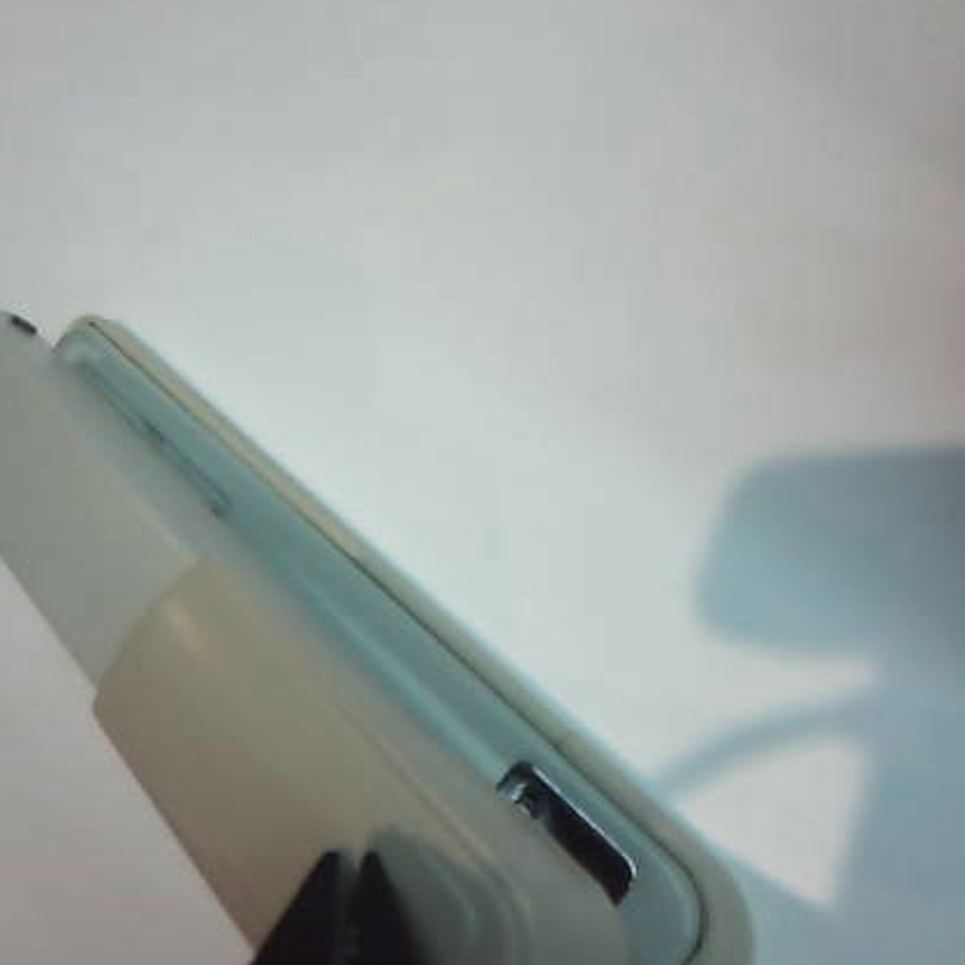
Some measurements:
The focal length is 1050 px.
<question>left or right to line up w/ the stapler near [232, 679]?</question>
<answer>left</answer>
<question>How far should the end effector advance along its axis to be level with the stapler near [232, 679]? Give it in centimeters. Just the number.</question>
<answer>3.0</answer>
